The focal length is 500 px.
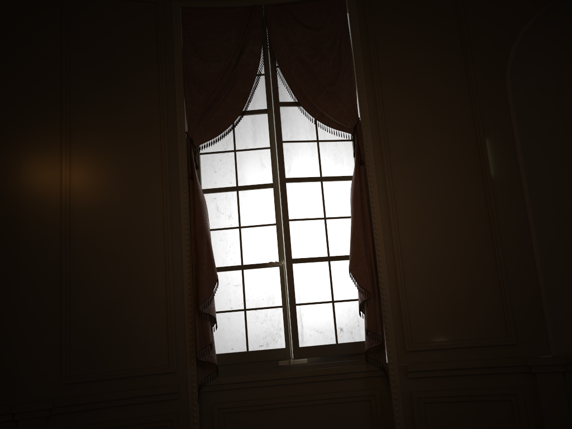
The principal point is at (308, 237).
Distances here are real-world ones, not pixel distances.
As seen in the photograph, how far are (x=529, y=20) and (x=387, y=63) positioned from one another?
0.98m

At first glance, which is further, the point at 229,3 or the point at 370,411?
the point at 229,3

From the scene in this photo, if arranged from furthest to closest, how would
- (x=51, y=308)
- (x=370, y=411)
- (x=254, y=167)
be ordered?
(x=254, y=167), (x=370, y=411), (x=51, y=308)

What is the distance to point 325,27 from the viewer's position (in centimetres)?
383

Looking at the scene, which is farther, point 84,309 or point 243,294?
point 243,294

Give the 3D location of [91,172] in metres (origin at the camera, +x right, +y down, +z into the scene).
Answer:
(-1.51, -0.45, 3.43)

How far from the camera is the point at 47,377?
121 inches

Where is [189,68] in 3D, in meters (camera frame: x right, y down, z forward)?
(-0.92, -1.29, 3.79)

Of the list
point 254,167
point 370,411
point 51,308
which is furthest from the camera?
point 254,167

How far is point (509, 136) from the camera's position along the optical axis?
10.8ft

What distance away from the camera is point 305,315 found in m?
3.60

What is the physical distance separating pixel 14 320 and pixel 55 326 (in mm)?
231

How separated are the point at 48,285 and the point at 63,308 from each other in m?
0.18

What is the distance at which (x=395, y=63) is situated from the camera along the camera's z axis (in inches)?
145

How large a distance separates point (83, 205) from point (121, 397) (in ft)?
4.27

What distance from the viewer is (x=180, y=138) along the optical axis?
3.66 metres

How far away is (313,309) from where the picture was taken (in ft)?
11.9

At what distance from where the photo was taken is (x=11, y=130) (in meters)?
3.26

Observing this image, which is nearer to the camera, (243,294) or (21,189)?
(21,189)

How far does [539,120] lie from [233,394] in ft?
9.60

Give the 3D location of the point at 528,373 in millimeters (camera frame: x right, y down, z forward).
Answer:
(1364, 848, 3075)

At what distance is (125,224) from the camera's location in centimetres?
344

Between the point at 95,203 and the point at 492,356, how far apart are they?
2.83 metres
